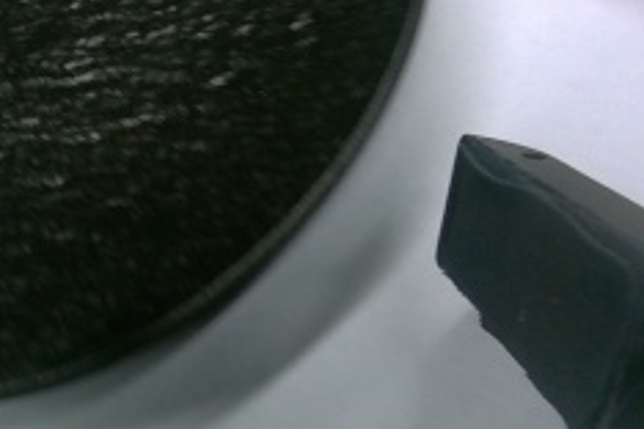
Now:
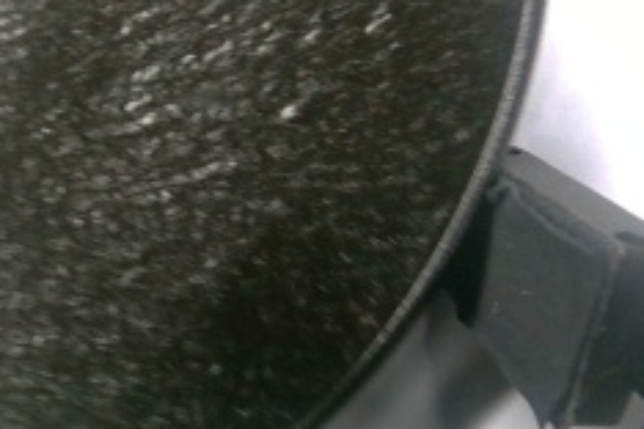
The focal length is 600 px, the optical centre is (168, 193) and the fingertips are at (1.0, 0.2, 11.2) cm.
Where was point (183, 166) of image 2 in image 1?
[114, 116]
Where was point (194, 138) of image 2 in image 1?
[128, 95]
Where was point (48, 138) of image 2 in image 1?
out of view
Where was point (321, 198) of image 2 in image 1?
[240, 138]
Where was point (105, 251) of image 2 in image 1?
[26, 180]
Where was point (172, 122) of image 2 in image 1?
[109, 81]
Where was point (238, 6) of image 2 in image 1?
[184, 1]
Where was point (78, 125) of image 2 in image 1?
[13, 75]
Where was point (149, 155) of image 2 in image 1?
[83, 105]
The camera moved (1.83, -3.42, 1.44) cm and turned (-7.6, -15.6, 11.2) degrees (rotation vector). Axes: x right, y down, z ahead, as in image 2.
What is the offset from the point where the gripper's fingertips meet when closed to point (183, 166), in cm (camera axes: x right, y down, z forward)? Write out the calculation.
In image 1: (114, 116)
Lens distortion: small
With the camera's turn undone = (114, 116) rotated by (7.6, 15.6, -11.2) degrees = (256, 28)
Shift in y = 28 - 166 = -138 px
Pixels from centre = 28 - 193 = -165 px
Depth = (focal length · move down - pixels from centre · move ahead) / shift = (600 · (-3.42) - (-165) · 1.44) / (-138) = (-2052 - (-237.6)) / (-138) = -1814.4 / (-138) = 13.1 cm
Right of the camera = (x - centre x) · depth / focal length = (183 - 168) · 13.1 / 600 = 0.3 cm
Down from the camera = (y - centre y) · depth / focal length = (166 - 193) · 13.1 / 600 = -0.6 cm
From the fingertips = (right, down, depth) - fingertips = (0.3, -0.6, 13.1) - (1.0, 0.2, 11.2) = (-0.7, -0.8, 1.9) cm
Between the fingers? no
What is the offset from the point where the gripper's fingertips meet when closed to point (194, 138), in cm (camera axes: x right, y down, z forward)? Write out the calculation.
In image 1: (128, 95)
Lens distortion: small
With the camera's turn undone = (128, 95) rotated by (7.6, 15.6, -11.2) degrees = (266, 3)
Shift in y = 3 - 138 = -135 px
Pixels from centre = 3 - 193 = -190 px
Depth = (focal length · move down - pixels from centre · move ahead) / shift = (600 · (-3.42) - (-190) · 1.44) / (-135) = (-2052 - (-273.6)) / (-135) = -1778.4 / (-135) = 13.2 cm
Right of the camera = (x - centre x) · depth / focal length = (194 - 168) · 13.2 / 600 = 0.6 cm
Down from the camera = (y - centre y) · depth / focal length = (138 - 193) · 13.2 / 600 = -1.2 cm
From the fingertips = (right, down, depth) - fingertips = (0.6, -1.2, 13.2) - (1.0, 0.2, 11.2) = (-0.4, -1.4, 2.0) cm
Between the fingers? no
